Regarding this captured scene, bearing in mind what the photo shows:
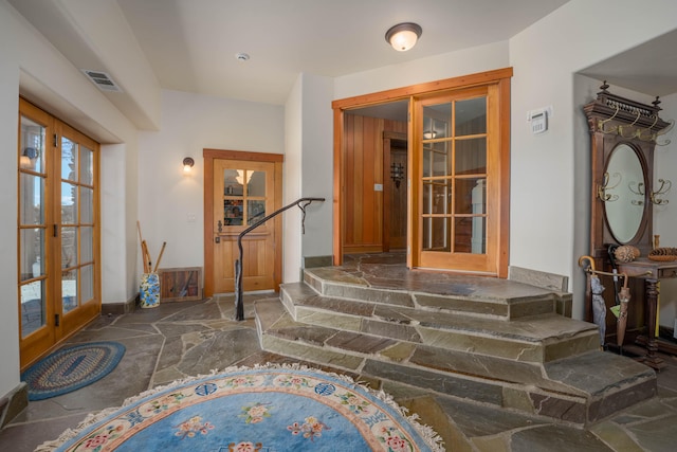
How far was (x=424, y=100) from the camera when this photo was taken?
3570 mm

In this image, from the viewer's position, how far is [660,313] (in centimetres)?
304

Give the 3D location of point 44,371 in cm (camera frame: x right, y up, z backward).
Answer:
(-218, -108, -227)

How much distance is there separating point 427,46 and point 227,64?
2.23 meters

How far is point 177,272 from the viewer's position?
14.1 feet

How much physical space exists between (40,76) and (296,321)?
2607mm

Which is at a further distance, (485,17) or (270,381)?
(485,17)

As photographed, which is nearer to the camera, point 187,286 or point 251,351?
point 251,351

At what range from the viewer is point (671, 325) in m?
2.96

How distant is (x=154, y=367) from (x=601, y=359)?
3241 millimetres

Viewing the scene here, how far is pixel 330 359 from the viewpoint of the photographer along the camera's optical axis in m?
2.36

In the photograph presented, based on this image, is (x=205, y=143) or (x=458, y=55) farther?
(x=205, y=143)

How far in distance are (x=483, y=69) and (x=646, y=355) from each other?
2908 mm

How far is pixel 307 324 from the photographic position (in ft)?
9.13

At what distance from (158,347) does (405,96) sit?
3601mm

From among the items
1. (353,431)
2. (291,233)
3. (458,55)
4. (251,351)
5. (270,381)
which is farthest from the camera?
(291,233)

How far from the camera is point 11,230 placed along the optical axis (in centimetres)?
179

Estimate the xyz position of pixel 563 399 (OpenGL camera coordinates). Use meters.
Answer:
(1.29, -0.99, -1.75)

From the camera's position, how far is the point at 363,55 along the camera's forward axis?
3365mm

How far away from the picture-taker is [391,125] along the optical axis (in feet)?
17.6

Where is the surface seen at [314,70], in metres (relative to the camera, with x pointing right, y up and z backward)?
(-0.29, 1.87, -3.69)

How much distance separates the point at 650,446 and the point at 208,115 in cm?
528

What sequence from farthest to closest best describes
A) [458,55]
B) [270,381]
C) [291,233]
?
[291,233] → [458,55] → [270,381]
